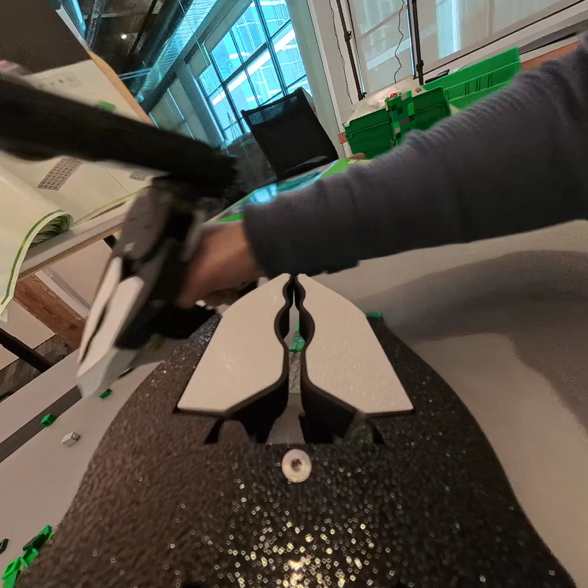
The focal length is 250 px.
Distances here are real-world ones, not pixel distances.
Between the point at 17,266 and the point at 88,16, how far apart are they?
16.529ft

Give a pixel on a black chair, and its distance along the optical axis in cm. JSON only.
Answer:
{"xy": [286, 137], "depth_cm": 130.8}

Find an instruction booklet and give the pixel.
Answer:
(47,190)

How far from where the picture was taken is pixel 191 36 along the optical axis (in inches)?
163.24

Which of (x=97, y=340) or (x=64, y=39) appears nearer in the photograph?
(x=97, y=340)

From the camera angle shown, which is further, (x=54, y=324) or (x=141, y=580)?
(x=54, y=324)

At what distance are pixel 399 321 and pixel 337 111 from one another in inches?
177.31

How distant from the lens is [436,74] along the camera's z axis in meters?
2.976

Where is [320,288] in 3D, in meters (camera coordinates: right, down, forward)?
(0.012, -0.002, 0.113)

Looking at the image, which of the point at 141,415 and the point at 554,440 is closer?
the point at 141,415

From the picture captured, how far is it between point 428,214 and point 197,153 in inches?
5.91

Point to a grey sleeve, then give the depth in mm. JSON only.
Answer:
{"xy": [413, 203], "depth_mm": 160}

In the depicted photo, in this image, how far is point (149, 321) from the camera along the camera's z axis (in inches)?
5.96

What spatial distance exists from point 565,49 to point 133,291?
122.9 cm

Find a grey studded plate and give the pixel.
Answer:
(294, 374)

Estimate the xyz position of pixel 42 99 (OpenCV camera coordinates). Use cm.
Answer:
(-10.3, -8.0, 10.1)

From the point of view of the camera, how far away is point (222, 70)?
478.4 cm

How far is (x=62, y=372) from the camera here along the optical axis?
15.44 inches

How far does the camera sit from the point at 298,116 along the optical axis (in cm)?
136.2

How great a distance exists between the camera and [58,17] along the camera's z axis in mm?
332

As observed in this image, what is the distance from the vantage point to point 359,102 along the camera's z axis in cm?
360.7
